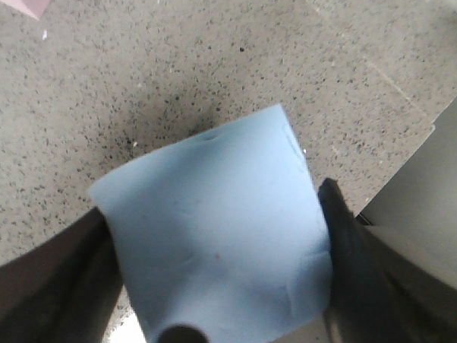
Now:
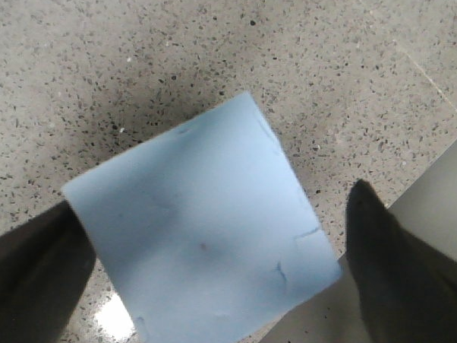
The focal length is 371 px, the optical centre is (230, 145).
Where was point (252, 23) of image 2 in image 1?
[241, 49]
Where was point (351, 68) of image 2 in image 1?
[329, 83]
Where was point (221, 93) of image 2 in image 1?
[217, 109]
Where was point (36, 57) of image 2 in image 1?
[62, 87]
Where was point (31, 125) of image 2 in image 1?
[59, 143]
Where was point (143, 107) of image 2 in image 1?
[152, 124]
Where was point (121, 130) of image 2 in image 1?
[135, 144]
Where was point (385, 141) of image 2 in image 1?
[362, 144]
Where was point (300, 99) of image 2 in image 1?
[286, 111]
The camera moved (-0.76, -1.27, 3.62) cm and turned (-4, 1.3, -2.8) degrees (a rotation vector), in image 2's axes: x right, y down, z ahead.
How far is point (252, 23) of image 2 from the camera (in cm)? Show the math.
Match in image 1: (241, 49)
Lens distortion: small
With the camera's turn undone = (241, 49) rotated by (4, -1.3, 2.8) degrees = (238, 21)
Parallax in x = 238 - 252 = -14 px
Pixels from centre = 238 - 230 = 8 px
Depth = (focal length * move right - pixels from centre * move ahead) / parallax = (371 * (-0.76) - 8 * 3.62) / (-14) = (-281.96 - 28.96) / (-14) = -310.92 / (-14) = 22.2 cm
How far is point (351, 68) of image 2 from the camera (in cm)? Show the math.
Match in image 1: (329, 83)
Lens distortion: small
With the camera's turn undone = (329, 83) rotated by (4, -1.3, 2.8) degrees = (325, 61)
Parallax in x = 325 - 351 = -26 px
Pixels from centre = 325 - 230 = 95 px
Depth = (focal length * move right - pixels from centre * move ahead) / parallax = (371 * (-0.76) - 95 * 3.62) / (-26) = (-281.96 - 343.9) / (-26) = -625.86 / (-26) = 24.1 cm
